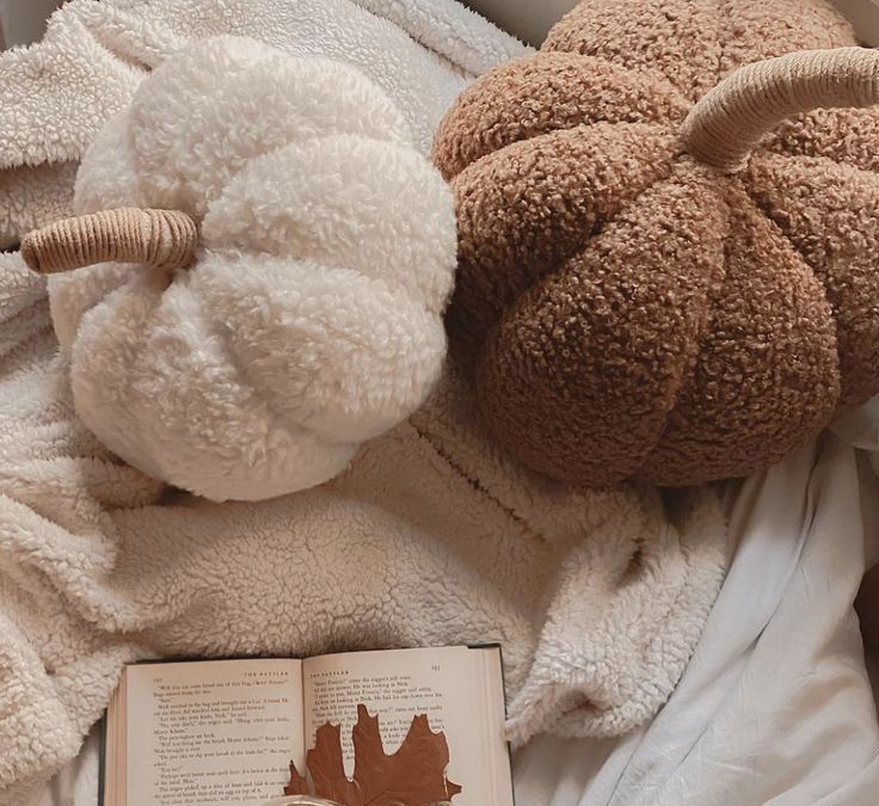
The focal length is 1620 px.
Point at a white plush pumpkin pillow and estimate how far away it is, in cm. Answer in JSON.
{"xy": [260, 274], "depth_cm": 98.6}
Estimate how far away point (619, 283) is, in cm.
102.4
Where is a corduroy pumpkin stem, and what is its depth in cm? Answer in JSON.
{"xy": [114, 240], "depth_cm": 96.0}
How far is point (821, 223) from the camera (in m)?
1.033
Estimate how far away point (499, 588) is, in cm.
117.9
